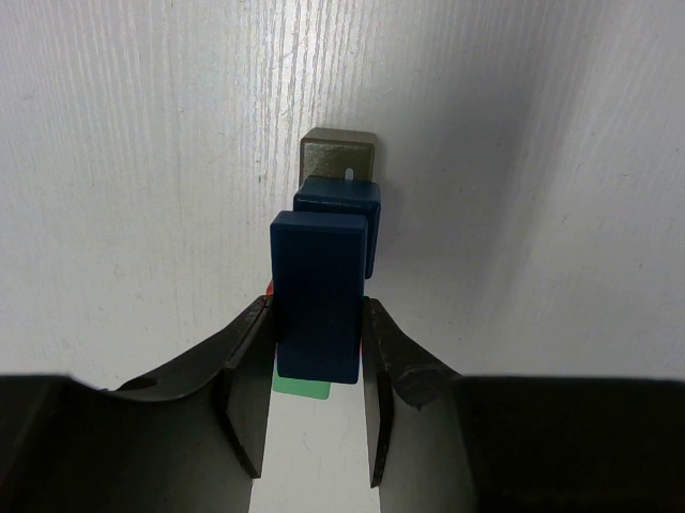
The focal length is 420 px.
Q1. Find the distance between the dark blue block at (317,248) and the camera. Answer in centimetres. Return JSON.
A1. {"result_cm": 13.0}

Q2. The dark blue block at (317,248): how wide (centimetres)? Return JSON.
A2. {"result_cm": 2.9}

